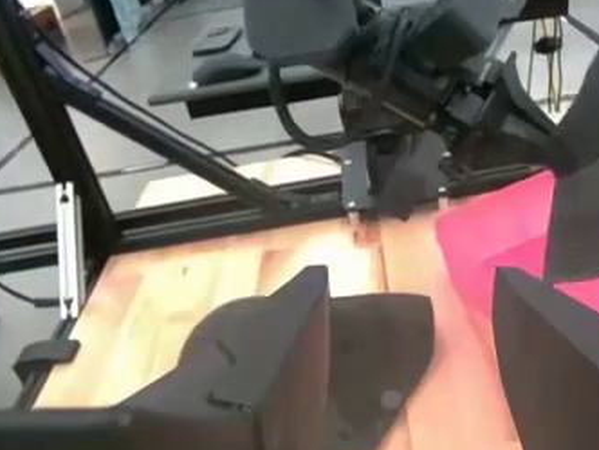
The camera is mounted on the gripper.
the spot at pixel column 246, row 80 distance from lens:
1015 mm
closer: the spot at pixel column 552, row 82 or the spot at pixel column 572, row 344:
the spot at pixel column 572, row 344
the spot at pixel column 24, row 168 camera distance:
3424 mm
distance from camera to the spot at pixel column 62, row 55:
653 mm
